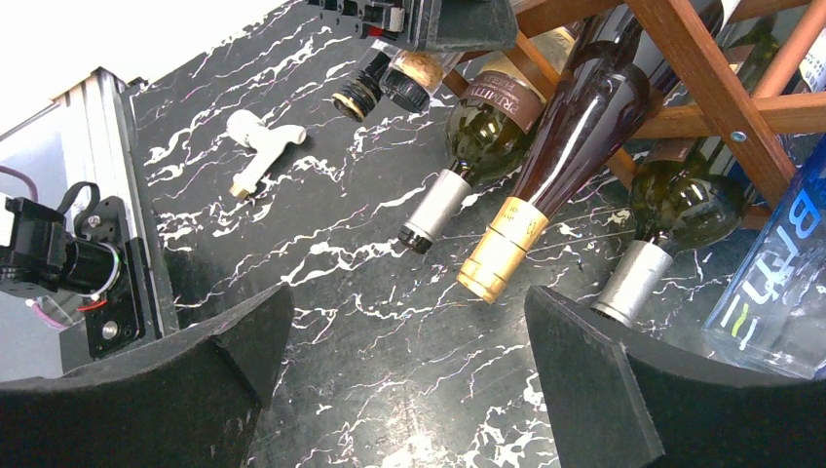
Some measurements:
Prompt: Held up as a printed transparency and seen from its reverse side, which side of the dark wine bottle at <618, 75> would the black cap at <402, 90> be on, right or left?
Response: Right

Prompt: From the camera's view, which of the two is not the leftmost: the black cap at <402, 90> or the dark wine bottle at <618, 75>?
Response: The dark wine bottle

